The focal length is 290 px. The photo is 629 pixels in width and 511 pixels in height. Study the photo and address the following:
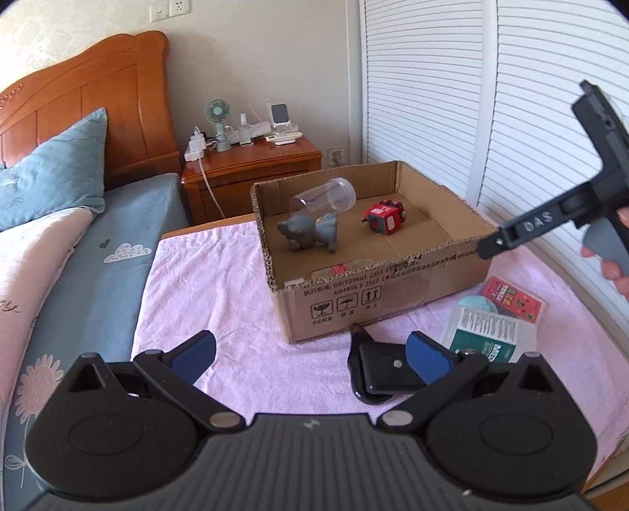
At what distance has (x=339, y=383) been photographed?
9.63 inches

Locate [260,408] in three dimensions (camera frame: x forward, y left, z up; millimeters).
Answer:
(229, 43, -125)

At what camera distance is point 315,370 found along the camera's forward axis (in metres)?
0.257

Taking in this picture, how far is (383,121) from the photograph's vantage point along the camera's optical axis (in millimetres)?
1098

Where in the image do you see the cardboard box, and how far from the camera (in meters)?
[376, 251], 0.359 meters

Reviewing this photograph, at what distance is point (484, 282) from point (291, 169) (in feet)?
2.511

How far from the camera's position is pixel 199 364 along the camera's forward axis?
4.49 inches

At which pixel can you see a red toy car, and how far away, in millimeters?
[386,220], 368 millimeters

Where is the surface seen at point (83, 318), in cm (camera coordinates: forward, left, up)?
(42.2, 42.8, -10.3)

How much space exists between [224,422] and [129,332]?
45.3cm

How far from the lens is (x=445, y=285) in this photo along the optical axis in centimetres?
29.1

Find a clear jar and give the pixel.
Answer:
(322,199)

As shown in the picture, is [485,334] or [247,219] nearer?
[485,334]

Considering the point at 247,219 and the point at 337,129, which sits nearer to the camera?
the point at 247,219

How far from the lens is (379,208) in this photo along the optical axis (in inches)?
15.37

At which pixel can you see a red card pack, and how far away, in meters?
[512,298], 0.284 meters

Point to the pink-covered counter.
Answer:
(219, 291)

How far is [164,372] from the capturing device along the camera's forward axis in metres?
0.077

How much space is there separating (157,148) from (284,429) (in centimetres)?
113.5

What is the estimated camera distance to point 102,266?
547 millimetres

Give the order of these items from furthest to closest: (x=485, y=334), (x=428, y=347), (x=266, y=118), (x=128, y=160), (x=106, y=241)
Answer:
(x=266, y=118), (x=128, y=160), (x=106, y=241), (x=485, y=334), (x=428, y=347)

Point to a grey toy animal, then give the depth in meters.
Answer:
(309, 234), 0.351 meters

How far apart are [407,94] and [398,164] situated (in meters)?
0.628
